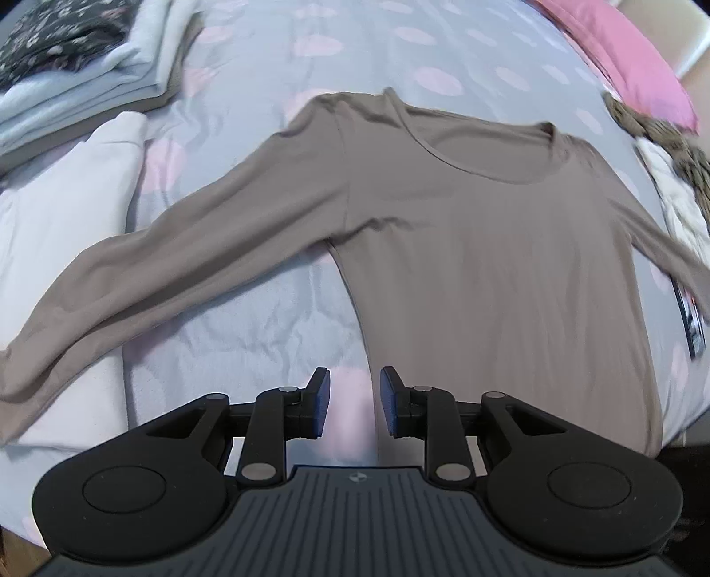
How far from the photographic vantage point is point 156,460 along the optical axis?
0.185 ft

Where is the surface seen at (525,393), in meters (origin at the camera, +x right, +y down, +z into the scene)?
(0.145, 0.084, 0.250)

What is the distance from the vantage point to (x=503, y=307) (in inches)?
10.66

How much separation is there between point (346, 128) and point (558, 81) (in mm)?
544

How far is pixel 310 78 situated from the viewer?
33.7 cm

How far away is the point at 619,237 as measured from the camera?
33.1 cm

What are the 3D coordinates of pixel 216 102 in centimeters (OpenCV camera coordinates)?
(-15.9, -22.0, 30.3)

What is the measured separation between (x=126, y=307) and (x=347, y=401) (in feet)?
0.580

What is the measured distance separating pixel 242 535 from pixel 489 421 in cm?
7.1

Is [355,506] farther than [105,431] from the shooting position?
No

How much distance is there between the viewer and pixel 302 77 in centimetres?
33.6

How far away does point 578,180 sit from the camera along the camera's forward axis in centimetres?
35.2

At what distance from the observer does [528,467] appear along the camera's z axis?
5.7 centimetres

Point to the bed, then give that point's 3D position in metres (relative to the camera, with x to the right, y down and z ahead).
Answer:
(249,328), at (-0.080, 0.024, 0.237)

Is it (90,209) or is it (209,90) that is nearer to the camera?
(90,209)

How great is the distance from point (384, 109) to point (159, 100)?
25.2 cm

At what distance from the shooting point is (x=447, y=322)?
258 millimetres
